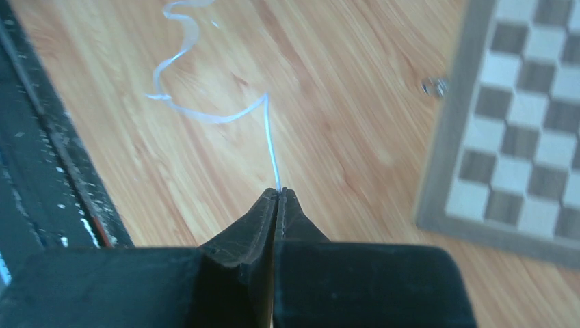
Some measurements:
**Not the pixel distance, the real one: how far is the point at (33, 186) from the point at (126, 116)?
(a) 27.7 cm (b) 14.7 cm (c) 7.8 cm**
b

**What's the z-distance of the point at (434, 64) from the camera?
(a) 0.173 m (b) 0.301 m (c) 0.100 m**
b

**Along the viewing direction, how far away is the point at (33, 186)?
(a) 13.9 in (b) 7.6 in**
a

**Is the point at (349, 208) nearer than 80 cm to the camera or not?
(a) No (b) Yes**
b

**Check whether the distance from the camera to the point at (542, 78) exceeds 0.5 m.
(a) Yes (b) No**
b

